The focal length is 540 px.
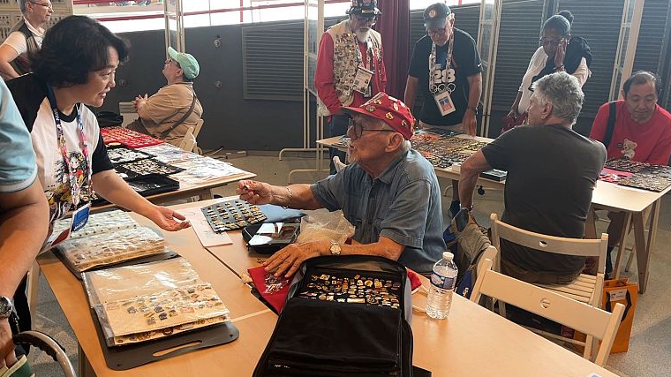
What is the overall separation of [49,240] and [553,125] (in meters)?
2.14

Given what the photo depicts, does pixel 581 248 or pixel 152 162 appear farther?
pixel 152 162

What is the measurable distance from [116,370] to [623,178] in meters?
2.98

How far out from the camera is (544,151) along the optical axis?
2.46 metres

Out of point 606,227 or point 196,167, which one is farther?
point 606,227

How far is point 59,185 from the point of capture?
186 cm

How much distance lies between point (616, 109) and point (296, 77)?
145 inches

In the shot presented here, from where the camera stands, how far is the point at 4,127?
3.58ft

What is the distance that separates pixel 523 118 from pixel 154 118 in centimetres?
298

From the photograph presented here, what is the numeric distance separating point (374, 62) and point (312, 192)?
2.35 meters

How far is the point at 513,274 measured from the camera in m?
2.55

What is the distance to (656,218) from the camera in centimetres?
337

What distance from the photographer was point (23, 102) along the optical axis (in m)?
1.74

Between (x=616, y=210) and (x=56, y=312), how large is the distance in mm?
3014

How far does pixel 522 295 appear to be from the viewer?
65.8 inches

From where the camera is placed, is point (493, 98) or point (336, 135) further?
point (493, 98)

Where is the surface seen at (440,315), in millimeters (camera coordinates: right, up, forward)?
(294, -357, 1512)

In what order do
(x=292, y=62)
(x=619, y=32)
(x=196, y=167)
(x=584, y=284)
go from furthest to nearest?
1. (x=292, y=62)
2. (x=619, y=32)
3. (x=196, y=167)
4. (x=584, y=284)

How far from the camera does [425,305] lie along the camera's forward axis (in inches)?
61.8

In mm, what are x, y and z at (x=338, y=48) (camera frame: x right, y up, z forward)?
(24, 1110, 4278)

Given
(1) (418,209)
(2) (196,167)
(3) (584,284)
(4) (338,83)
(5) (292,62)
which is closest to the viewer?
(1) (418,209)

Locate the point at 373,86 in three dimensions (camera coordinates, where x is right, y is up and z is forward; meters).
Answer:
(0.30, 0.83, 4.39)

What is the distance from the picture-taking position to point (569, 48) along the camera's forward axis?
4128mm
